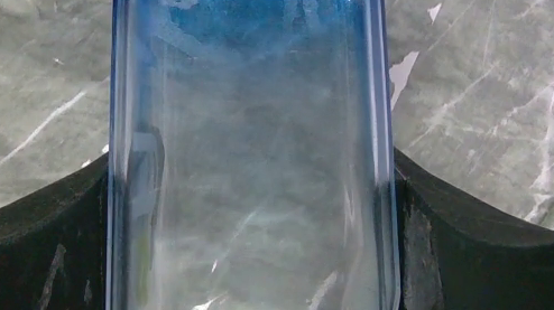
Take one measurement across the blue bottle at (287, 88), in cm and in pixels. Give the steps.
Actual span ≈ 6.3 cm
Endpoints: (113, 88), (386, 88)
Span in pixels = 386 - 113 = 273 px
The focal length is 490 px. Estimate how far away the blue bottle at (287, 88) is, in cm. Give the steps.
Depth = focal length × actual span / span in pixels = 490 × 6.3 / 273 = 11.3 cm
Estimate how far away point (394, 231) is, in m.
0.106
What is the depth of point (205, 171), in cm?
10.7
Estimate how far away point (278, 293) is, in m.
0.105
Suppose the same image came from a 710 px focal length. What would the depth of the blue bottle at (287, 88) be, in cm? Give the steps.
Depth = focal length × actual span / span in pixels = 710 × 6.3 / 273 = 16.4 cm
